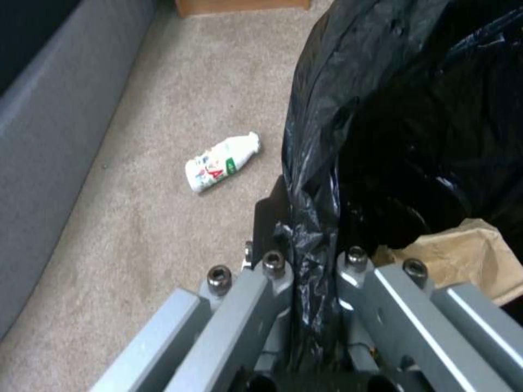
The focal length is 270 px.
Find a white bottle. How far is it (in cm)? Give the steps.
Pixel: (226, 158)
Edges: (188, 180), (259, 138)
Size in the image = √((259 - 188)² + (180 - 138)²) = 82 px
Actual size ≈ 14.8 cm
Depth = focal length × actual size / size in the image = 270 × 14.8 / 82 = 48.7 cm
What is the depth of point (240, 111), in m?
0.607
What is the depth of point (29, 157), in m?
0.467
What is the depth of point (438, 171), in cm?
22.0
